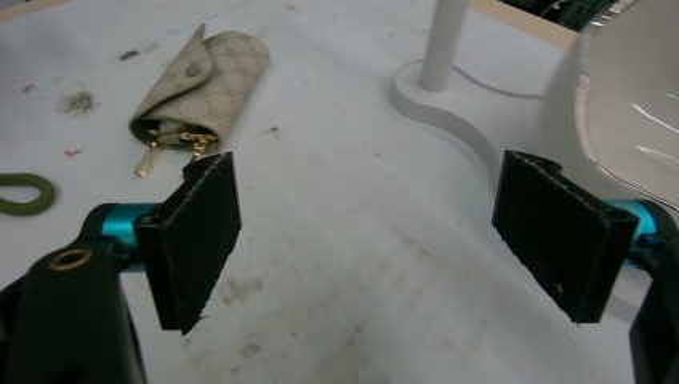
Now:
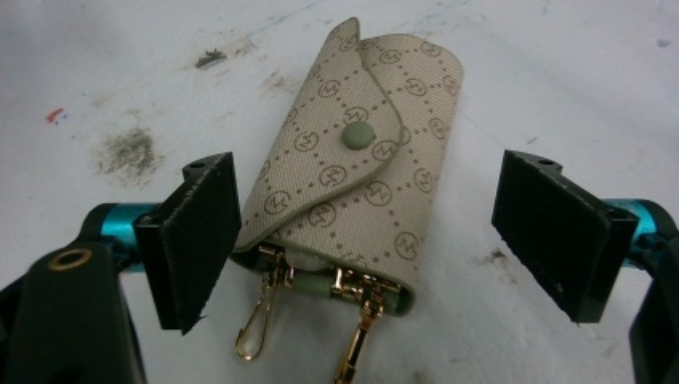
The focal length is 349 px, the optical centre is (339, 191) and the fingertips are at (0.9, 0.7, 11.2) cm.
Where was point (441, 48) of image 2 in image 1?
[251, 37]
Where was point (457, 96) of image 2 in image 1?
[261, 61]
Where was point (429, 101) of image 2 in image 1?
[239, 59]
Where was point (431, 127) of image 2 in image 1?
[238, 71]
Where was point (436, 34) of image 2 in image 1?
[268, 36]
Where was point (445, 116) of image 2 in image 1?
[249, 67]
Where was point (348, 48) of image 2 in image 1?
[197, 38]
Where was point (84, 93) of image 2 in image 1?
[47, 76]
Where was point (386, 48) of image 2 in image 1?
[220, 37]
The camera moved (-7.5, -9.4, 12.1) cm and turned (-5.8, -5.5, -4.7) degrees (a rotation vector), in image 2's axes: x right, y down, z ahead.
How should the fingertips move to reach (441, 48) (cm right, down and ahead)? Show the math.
Match in image 1: (251, 37)
Lens distortion: small
With the camera's turn undone = (251, 37) rotated by (5.8, 5.5, 4.7) degrees = (297, -10)
Disparity in x = 297 - 441 = -144 px
Pixels from centre = 297 - 339 = -42 px
Depth = (focal length * move right - pixels from centre * move ahead) / disparity = (349 * (-7.5) - (-42) * 12.1) / (-144) = (-2617.5 - (-508.2)) / (-144) = -2109.3 / (-144) = 14.6 cm
Right of the camera = (x - centre x) * depth / focal length = (441 - 339) * 14.6 / 349 = 4.3 cm
Down from the camera = (y - centre y) * depth / focal length = (48 - 191) * 14.6 / 349 = -6.0 cm
From the fingertips = (right, down, depth) - fingertips = (4.3, -6.0, 14.6) - (0.9, 0.7, 11.2) = (3.4, -6.7, 3.4) cm
Between the fingers? no
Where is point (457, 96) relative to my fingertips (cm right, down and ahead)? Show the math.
Match in image 1: (261, 61)
Lens distortion: small
With the camera's turn undone = (261, 61) rotated by (5.8, 5.5, 4.7) degrees = (305, 17)
Disparity in x = 305 - 457 = -152 px
Pixels from centre = 305 - 339 = -34 px
Depth = (focal length * move right - pixels from centre * move ahead) / disparity = (349 * (-7.5) - (-34) * 12.1) / (-152) = (-2617.5 - (-411.4)) / (-152) = -2206.1 / (-152) = 14.5 cm
Right of the camera = (x - centre x) * depth / focal length = (457 - 339) * 14.5 / 349 = 4.9 cm
Down from the camera = (y - centre y) * depth / focal length = (96 - 191) * 14.5 / 349 = -3.9 cm
From the fingertips = (right, down, depth) - fingertips = (4.9, -3.9, 14.5) - (0.9, 0.7, 11.2) = (4.0, -4.6, 3.3) cm
Between the fingers? no
